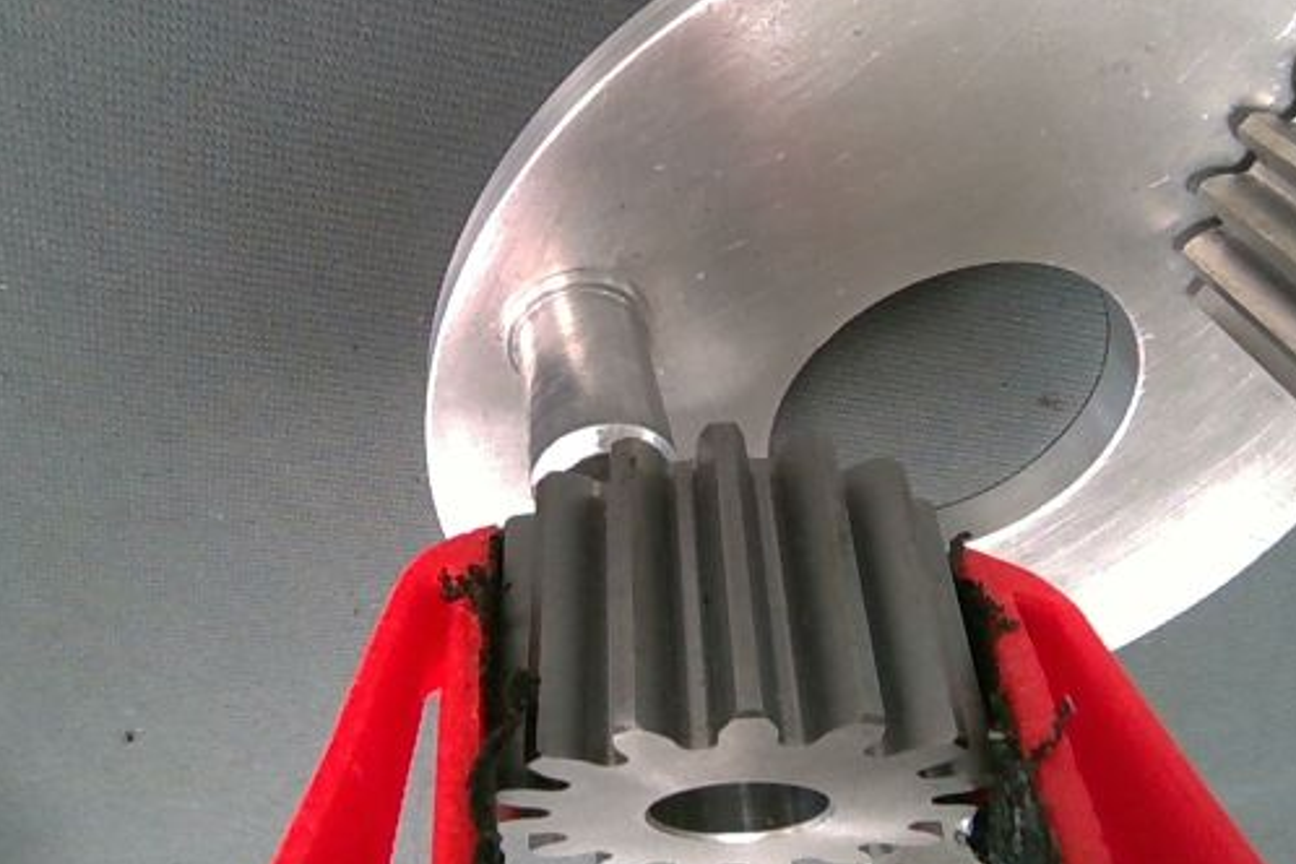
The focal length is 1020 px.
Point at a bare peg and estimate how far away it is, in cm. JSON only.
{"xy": [586, 370], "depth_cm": 10.7}
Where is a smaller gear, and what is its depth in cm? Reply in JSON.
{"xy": [742, 664], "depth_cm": 7.3}
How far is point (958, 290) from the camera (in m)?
0.14
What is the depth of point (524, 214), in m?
0.11
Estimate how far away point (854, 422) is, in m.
0.14
